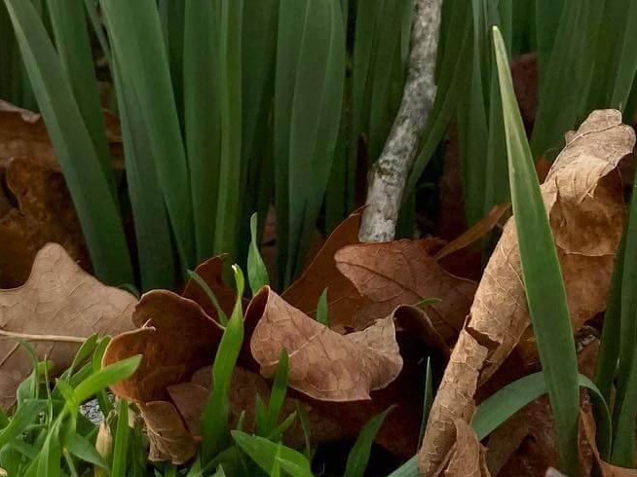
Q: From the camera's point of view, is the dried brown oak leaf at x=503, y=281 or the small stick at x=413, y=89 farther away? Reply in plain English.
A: The small stick is deeper.
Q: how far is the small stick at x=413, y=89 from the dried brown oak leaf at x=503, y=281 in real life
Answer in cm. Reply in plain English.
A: It comes to 8 cm.
